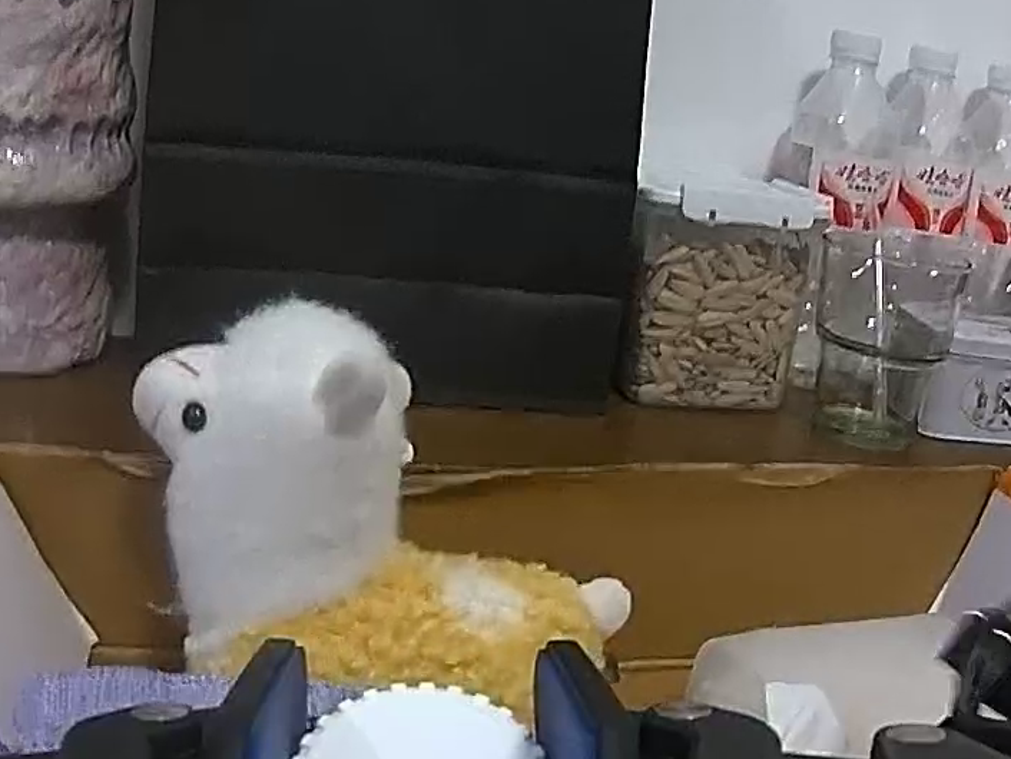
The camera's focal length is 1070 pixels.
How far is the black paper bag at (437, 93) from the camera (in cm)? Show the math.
Real span ≈ 25.6 cm
Edge pixels: (143, 72), (641, 109)
Span in pixels = sqrt((641 - 143)^2 + (109 - 72)^2) = 499 px
Depth = focal length * real span / span in pixels = 1070 * 25.6 / 499 = 54.9 cm
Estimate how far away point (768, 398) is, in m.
0.59
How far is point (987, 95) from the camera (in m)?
0.63
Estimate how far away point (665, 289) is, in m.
0.57
